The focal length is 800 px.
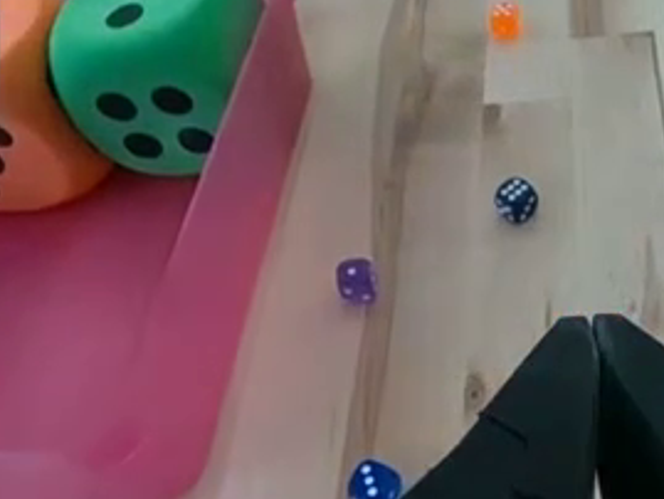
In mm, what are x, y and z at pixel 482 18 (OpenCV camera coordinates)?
(81, -126, 426)

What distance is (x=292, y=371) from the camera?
330mm

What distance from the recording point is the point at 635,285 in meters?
0.299

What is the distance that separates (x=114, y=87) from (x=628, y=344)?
32.0 centimetres

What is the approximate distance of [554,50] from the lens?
39.2 cm

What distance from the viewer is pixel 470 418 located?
0.954ft

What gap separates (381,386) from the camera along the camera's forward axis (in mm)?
312

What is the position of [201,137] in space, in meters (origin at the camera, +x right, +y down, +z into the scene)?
(-0.058, -0.052, 0.390)

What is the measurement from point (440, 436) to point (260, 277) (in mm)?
114

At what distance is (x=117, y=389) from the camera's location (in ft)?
1.154

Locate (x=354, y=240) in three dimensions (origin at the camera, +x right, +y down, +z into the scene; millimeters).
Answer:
(11, -4, 359)

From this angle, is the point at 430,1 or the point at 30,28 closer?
the point at 30,28

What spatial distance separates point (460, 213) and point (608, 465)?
26.7cm

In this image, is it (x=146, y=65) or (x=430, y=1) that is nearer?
(x=146, y=65)

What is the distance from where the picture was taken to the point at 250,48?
358 millimetres

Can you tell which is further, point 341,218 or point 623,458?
point 341,218

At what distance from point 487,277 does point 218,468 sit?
124 millimetres

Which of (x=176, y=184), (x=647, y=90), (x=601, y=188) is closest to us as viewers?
(x=601, y=188)

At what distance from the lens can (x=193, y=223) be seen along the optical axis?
30.4 cm

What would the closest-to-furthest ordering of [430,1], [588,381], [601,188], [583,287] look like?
1. [588,381]
2. [583,287]
3. [601,188]
4. [430,1]

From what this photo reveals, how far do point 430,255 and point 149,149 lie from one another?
147 millimetres

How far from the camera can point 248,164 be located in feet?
1.162
